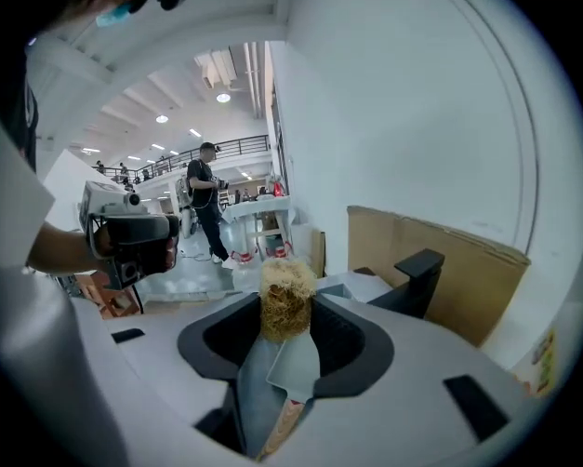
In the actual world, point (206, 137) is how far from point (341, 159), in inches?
Approx. 292.4 inches.

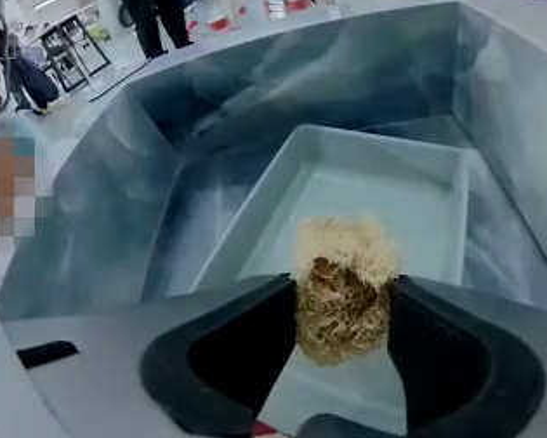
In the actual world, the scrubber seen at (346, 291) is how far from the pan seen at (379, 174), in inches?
Approx. 6.3 inches.

